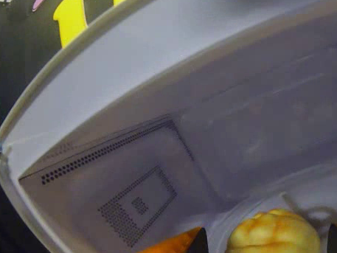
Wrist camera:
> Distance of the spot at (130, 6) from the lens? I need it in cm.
approximately 8.2 centimetres
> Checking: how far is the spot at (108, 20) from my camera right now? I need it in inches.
approximately 3.4 inches
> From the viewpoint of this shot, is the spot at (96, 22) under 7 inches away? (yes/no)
yes
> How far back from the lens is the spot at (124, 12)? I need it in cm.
approximately 8.3 centimetres
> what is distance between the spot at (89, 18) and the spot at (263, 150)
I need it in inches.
approximately 20.9 inches
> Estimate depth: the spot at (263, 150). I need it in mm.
approximately 282 millimetres
